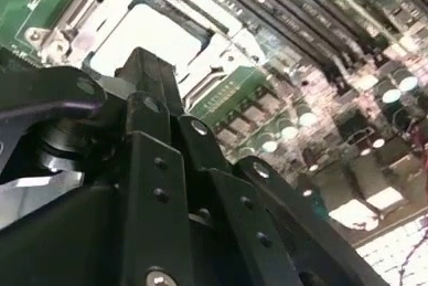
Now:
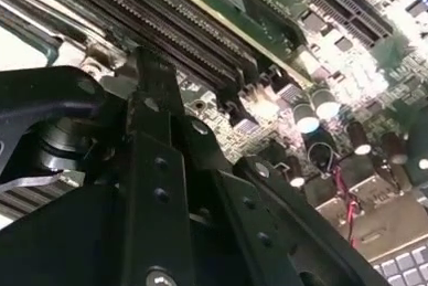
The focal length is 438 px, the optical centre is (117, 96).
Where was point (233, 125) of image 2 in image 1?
[339, 96]
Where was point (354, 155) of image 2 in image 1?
[426, 119]
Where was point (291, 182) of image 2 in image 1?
[373, 144]
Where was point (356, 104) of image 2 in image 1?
[427, 80]
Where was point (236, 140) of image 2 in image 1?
[330, 112]
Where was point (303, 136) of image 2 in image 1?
[385, 106]
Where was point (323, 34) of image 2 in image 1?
[409, 26]
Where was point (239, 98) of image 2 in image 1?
[344, 75]
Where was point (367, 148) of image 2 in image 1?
out of view
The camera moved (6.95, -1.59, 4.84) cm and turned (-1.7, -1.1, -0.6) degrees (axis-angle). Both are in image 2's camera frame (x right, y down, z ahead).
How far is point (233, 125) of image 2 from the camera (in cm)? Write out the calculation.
Same point in image 1: (339, 96)
Lens distortion: small
With the camera's turn undone = (339, 96) rotated by (1.7, 1.1, 0.6) degrees = (350, 85)
Disparity in x = 350 − 233 = 117 px
Pixels from centre = 350 − 117 = 233 px
Depth = (focal length × move right − pixels from centre × move ahead) / disparity = (438 × 6.95 − 233 × 4.84) / 117 = (3044.1 − 1127.72) / 117 = 1916.38 / 117 = 16.4 cm
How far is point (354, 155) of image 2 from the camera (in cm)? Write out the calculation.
Same point in image 1: (426, 119)
Lens distortion: too large to triangulate
Estimated depth ≈ 18.0 cm
